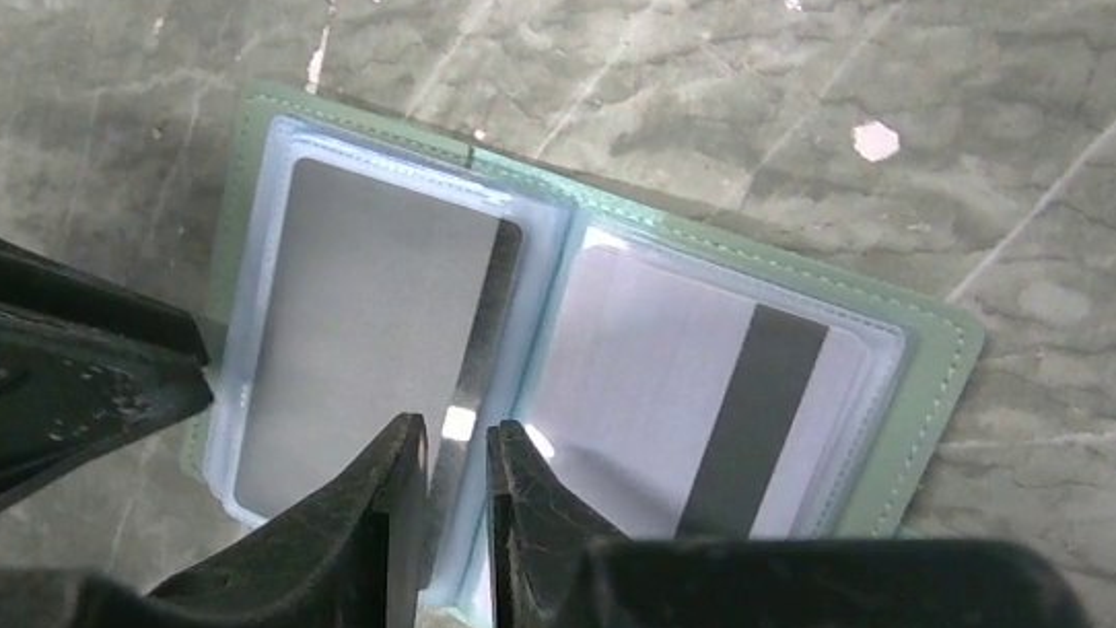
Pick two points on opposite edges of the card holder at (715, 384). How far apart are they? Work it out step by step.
Actual span ≈ 16.3 cm
Opposite edges: (213, 296), (896, 526)
Apparent span = √((896 − 213)² + (526 − 296)²) = 721 px
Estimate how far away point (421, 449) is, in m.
0.153
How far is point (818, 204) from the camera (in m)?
0.147
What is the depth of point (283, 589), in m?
0.073
